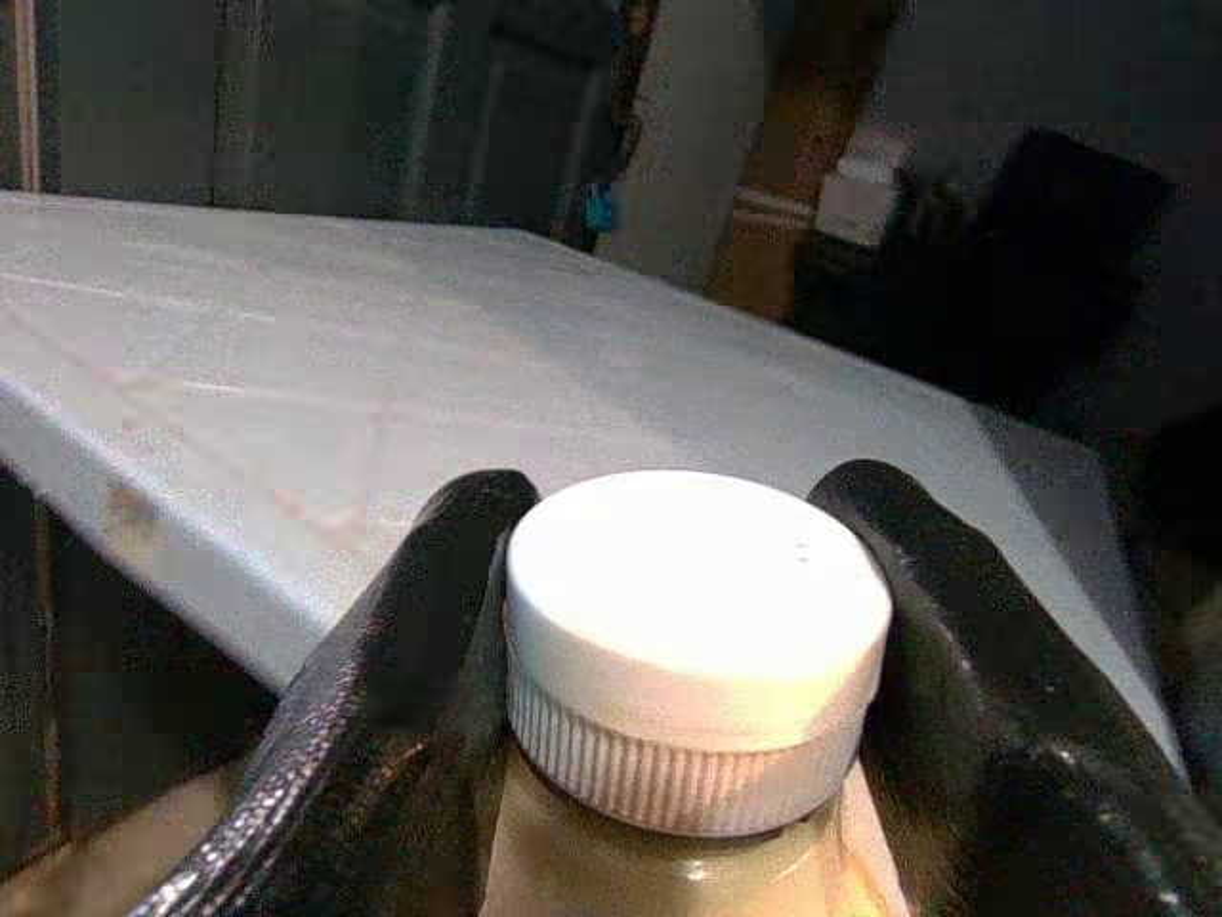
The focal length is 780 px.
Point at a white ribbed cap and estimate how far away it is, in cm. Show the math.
Location: (697, 616)
Edge pixels: (510, 654), (881, 654)
Apparent span = 881 - 510 = 371 px
Real span: about 3.2 cm
Distance = focal length * real span / apparent span = 780 * 3.2 / 371 = 6.7 cm
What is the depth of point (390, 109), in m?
0.77
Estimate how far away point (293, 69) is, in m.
0.65
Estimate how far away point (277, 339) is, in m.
0.44
